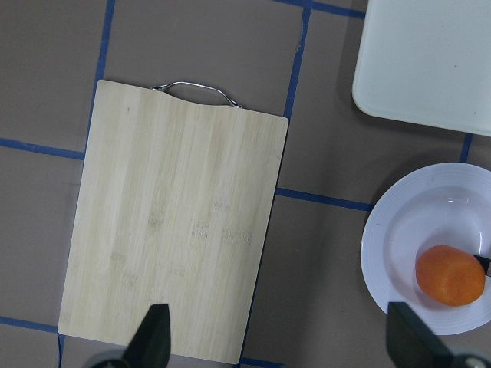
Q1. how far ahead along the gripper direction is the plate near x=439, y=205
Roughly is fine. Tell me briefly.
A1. Close to 12 inches.

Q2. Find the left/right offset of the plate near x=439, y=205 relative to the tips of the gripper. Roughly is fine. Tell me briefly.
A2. Maybe 9 inches right.

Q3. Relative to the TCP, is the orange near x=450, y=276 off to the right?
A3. yes

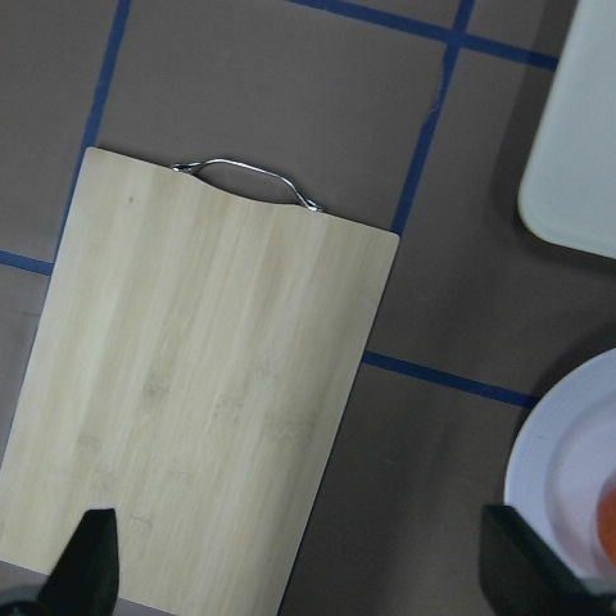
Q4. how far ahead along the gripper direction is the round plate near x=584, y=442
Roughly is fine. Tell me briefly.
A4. Close to 11 inches.

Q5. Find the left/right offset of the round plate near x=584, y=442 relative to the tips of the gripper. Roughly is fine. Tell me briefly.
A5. Maybe 9 inches right.

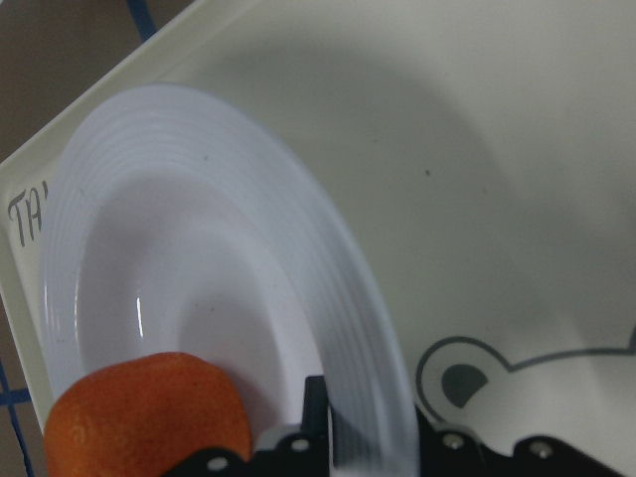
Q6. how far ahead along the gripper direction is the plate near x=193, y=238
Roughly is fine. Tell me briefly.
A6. Close to 2 inches.

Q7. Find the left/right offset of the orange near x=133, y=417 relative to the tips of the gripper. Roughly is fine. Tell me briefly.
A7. Maybe 3 inches left.

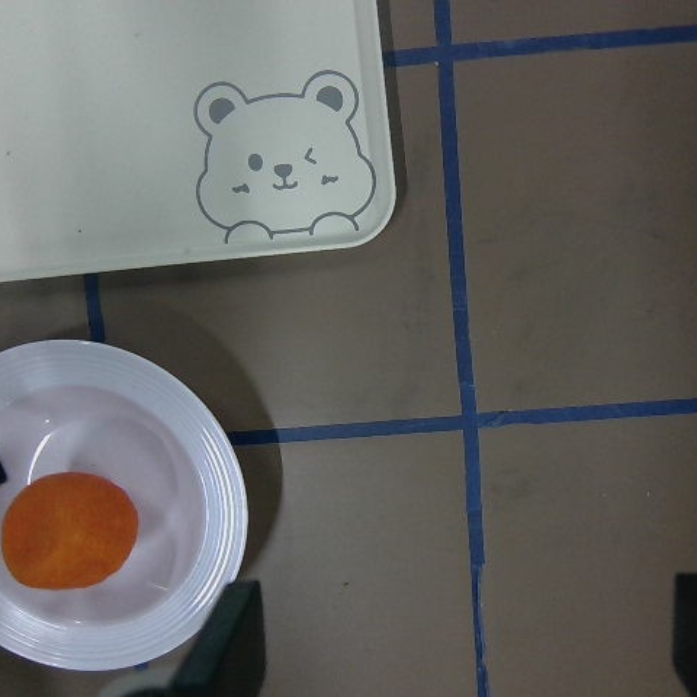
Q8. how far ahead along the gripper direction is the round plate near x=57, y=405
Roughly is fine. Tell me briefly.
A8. Close to 11 inches.

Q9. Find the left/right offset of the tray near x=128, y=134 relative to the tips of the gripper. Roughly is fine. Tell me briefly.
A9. Maybe 8 inches left.

